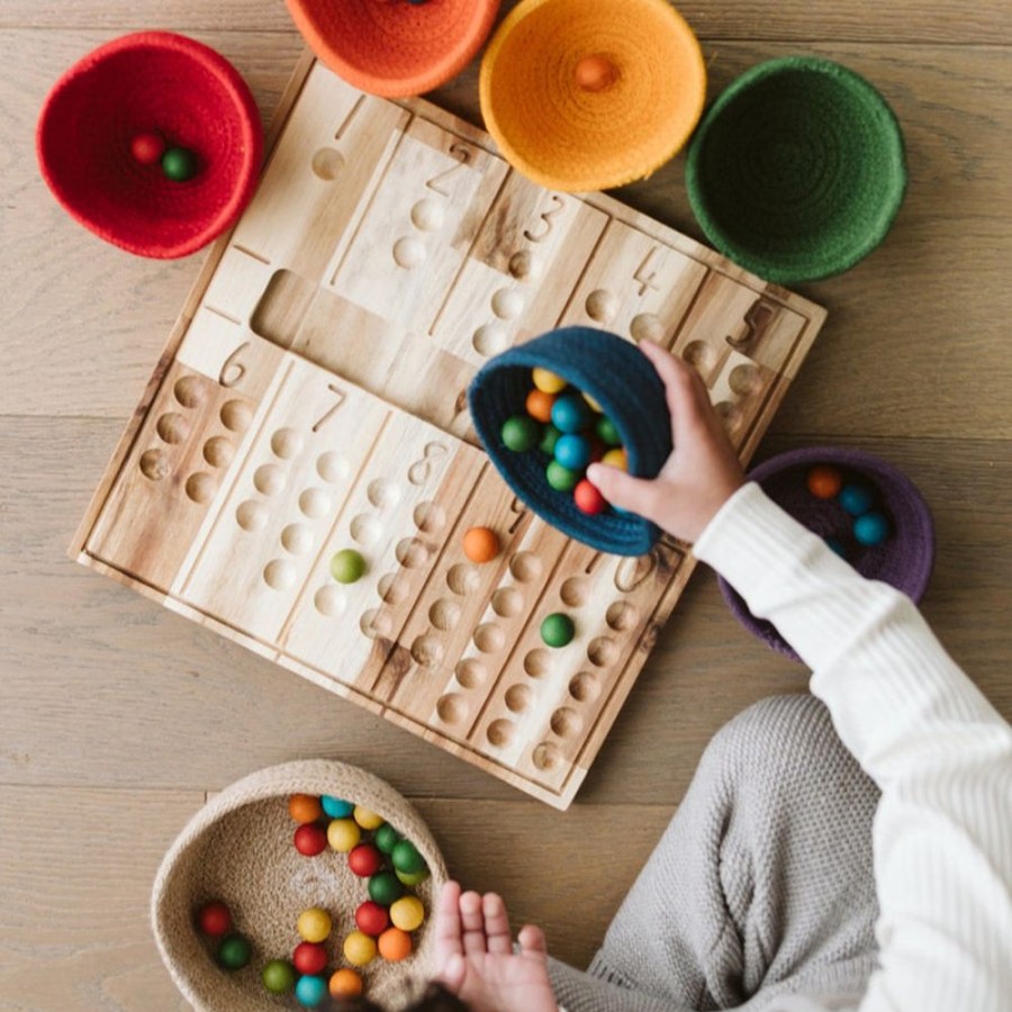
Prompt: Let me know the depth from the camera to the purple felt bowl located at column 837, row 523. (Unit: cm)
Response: 117.3

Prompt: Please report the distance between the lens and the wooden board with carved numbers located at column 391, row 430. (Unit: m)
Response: 1.173

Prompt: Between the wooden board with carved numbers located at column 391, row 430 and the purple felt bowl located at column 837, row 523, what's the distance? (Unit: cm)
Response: 29.2

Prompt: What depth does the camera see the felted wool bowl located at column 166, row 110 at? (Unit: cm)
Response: 116.5

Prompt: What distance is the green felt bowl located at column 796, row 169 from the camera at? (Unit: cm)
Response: 115.7

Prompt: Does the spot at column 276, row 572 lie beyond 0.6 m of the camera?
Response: yes

